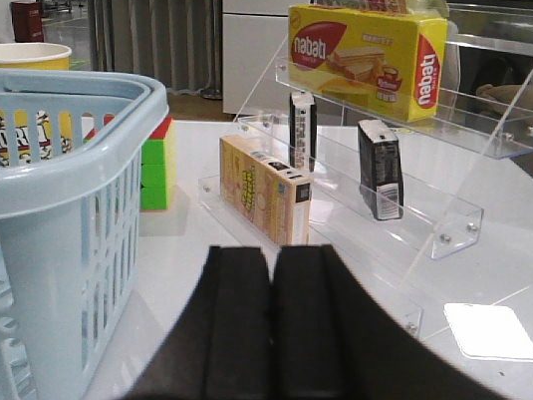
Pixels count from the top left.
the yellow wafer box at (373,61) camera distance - 0.46 metres
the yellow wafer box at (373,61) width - 0.09 metres
